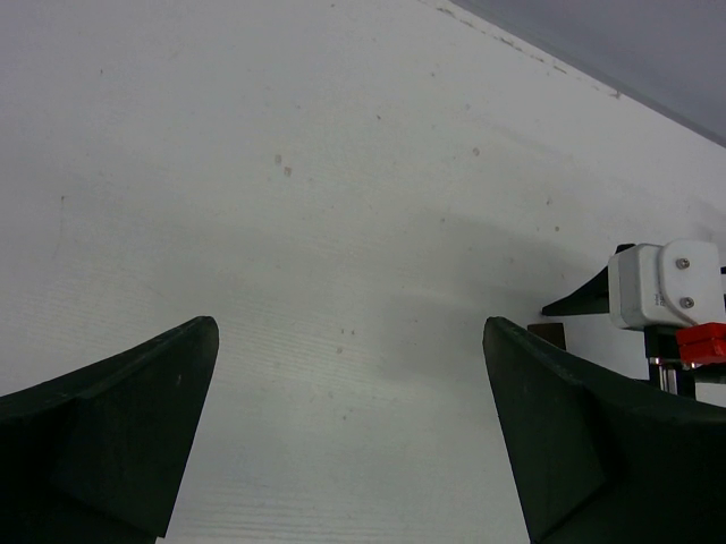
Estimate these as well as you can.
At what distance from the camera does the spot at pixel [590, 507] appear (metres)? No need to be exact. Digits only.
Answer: 0.08
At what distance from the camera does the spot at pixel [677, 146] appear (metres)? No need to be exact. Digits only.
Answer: 0.53
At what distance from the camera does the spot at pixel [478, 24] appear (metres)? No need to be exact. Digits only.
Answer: 0.45
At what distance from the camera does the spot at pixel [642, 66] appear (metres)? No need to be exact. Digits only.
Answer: 0.51
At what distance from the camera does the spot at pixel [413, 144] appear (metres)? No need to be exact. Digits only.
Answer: 0.38
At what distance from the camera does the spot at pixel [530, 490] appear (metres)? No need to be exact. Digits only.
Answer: 0.11
